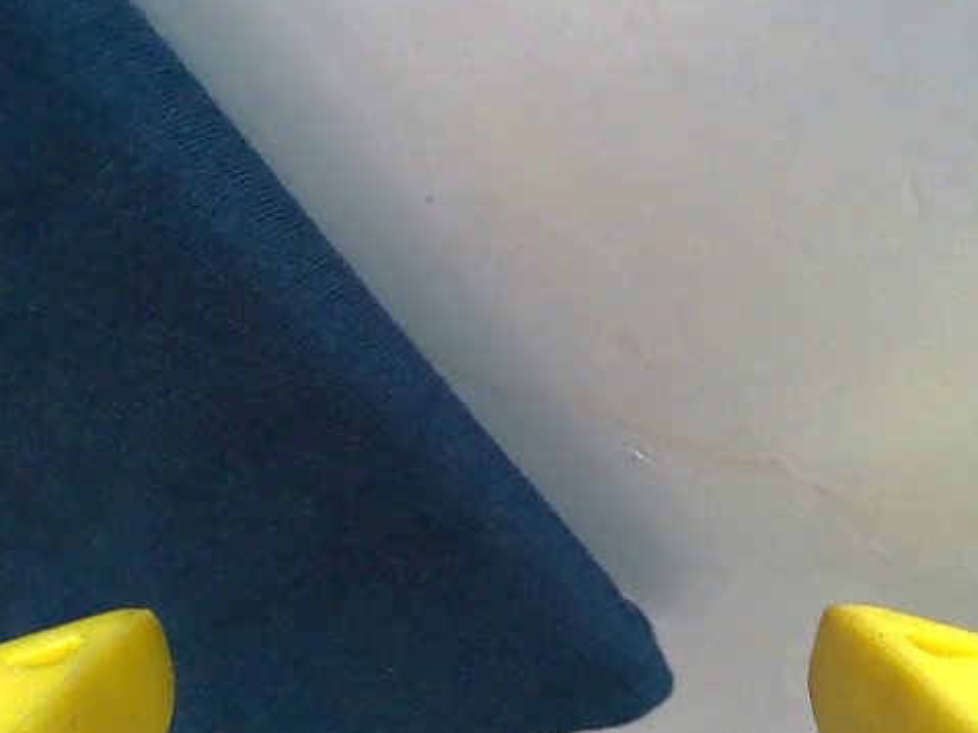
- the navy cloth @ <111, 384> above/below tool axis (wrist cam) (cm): up 1.9
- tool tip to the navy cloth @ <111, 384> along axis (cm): 3.1
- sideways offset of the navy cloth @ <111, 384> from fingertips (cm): left 5.3
